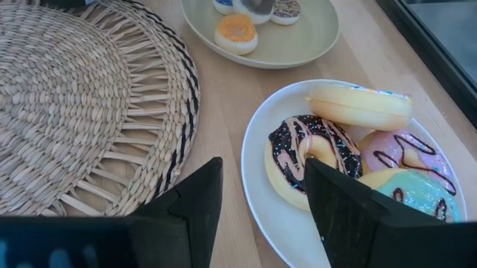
which way does the light blue donut at (406, 195) move in the image to get to the white plate at (256, 127), up or down? -> up
Is the pale yellow donut at (360, 106) thinner than 5 centimetres across? -> yes
Starting from the pale yellow donut at (360, 106), which way in the image do you go to reach the light blue donut at (406, 195): up or down? -> down
Where is the pale yellow donut at (360, 106) relative to the white plate at (256, 127) in the image, left or right? -> right
In the photo, is the white plate at (256, 127) right or left of the light blue donut at (406, 195)? -> left
